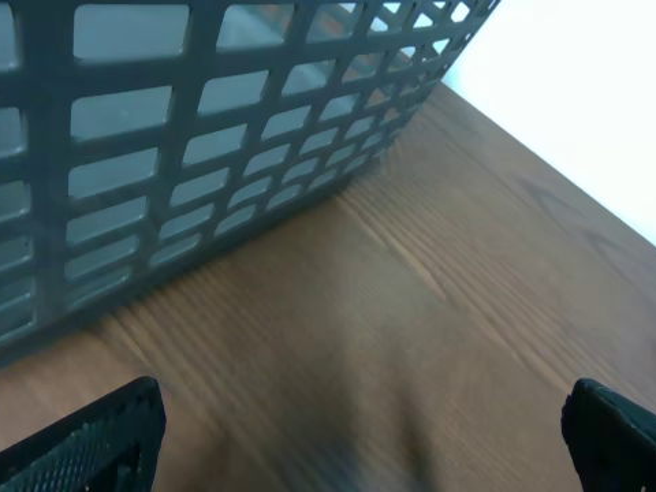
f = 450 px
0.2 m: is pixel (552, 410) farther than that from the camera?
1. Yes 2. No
1
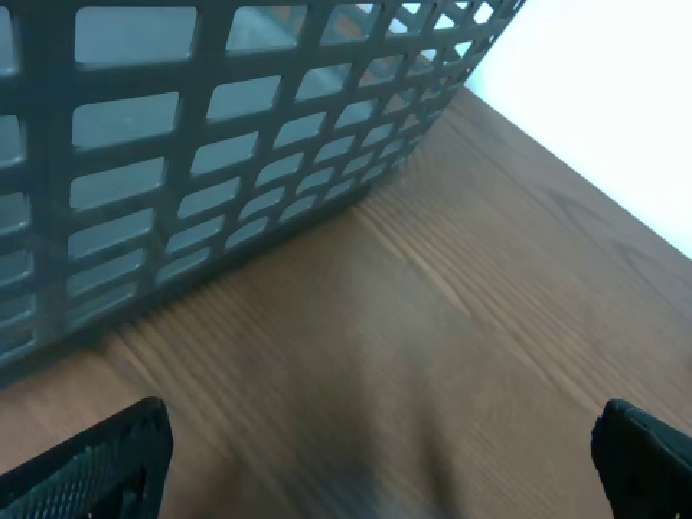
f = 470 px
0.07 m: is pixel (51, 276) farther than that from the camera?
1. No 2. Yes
2
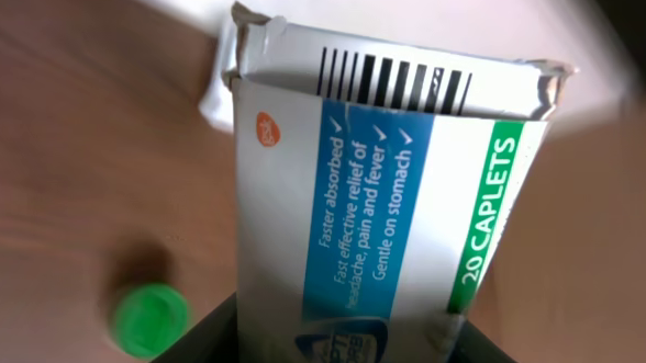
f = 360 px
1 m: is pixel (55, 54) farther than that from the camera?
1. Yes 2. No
2
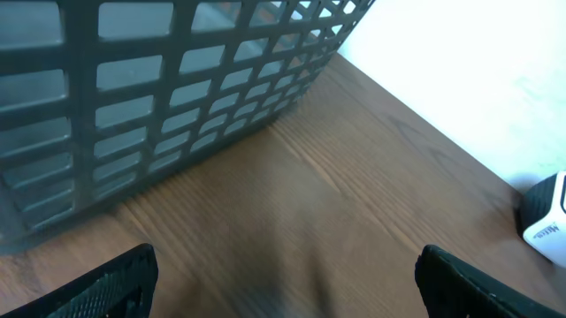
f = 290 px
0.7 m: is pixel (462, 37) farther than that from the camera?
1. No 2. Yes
1
